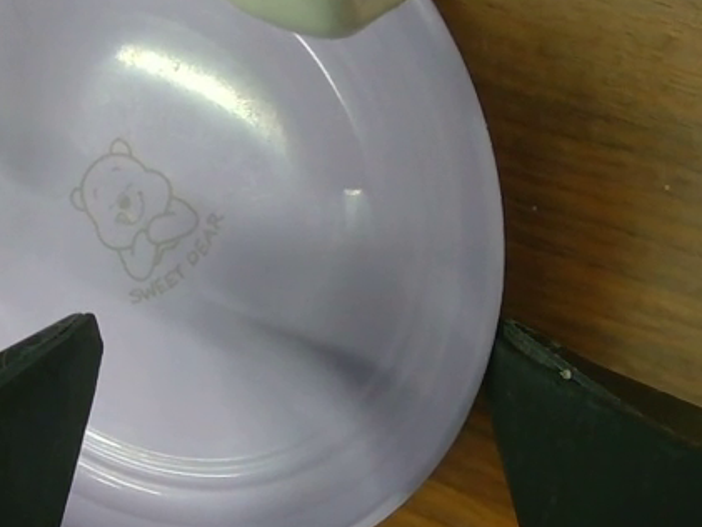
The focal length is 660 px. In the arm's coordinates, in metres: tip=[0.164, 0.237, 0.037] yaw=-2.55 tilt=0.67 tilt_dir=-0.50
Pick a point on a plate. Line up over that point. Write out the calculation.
Plate: at (144, 172)
Where the gripper would land: (315, 294)
Offset right in the image ≈ -0.048 m
Offset up in the image ≈ 0.030 m
Image right, in the arm's axes = (cos(yaw), sin(yaw)) = (cos(-2.55), sin(-2.55)) = (-0.830, -0.558)
Image up, in the arm's axes = (-sin(yaw), cos(yaw)) = (0.558, -0.830)
Move = offset right × image right + offset up × image up = -0.048 × (-0.830, -0.558) + 0.030 × (0.558, -0.830) = (0.057, 0.002) m
Goal = tip + move = (0.164, 0.237) + (0.057, 0.002) = (0.221, 0.239) m
Length of the move = √(0.057² + 0.002²) = 0.057 m
Lined up already (within 0.02 m)? 0.057 ≥ 0.02, so no
